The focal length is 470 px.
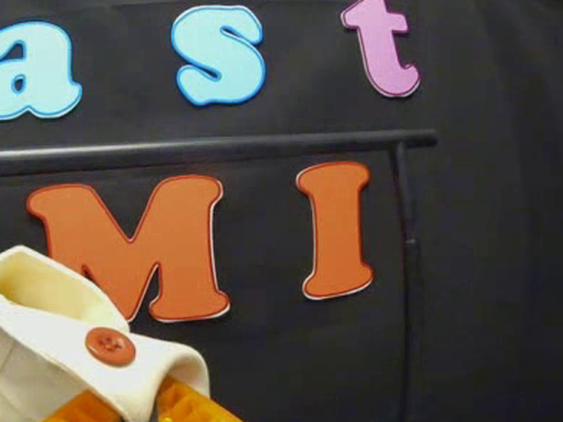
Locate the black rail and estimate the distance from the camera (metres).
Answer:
(143, 156), 0.289 metres

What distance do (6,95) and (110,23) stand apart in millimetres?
293

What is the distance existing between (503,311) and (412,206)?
0.946 m

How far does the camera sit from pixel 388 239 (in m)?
1.043

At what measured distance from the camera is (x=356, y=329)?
1.018m

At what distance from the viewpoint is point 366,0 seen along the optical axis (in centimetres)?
105.7

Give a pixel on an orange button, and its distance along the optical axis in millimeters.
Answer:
(110, 346), 127 millimeters

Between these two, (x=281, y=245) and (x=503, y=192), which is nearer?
(x=281, y=245)

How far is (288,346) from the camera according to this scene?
96.7 centimetres

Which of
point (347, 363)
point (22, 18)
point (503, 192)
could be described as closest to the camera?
point (22, 18)

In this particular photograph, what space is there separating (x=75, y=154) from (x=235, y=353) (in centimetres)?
77.2

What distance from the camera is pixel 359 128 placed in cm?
102.9

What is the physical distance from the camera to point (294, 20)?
995 millimetres

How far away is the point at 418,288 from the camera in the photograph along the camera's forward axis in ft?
1.412

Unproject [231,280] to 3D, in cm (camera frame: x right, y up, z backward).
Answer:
(-9.8, -16.0, -92.7)

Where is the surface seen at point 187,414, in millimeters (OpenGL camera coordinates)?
(-21, -63, -113)

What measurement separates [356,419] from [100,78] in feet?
3.527

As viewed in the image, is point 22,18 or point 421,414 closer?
point 22,18

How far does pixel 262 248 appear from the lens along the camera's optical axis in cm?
94.8
